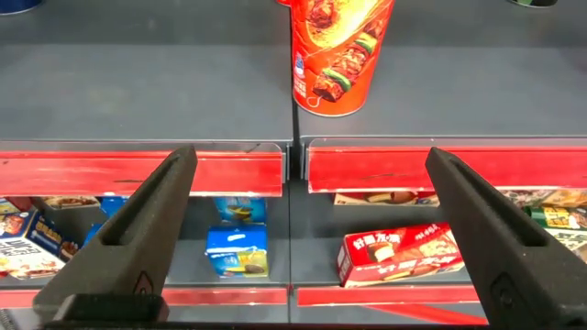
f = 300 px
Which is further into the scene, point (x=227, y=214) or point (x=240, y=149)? Point (x=227, y=214).
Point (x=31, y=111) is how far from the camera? 262 mm.
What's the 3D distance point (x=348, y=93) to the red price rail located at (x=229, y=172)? 120 mm.
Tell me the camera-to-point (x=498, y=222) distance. 83 mm.
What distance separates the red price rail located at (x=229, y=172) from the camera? 256 mm.
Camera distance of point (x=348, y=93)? 249 mm.
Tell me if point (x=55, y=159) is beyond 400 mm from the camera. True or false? False.
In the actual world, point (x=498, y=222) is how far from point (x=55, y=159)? 298 mm.
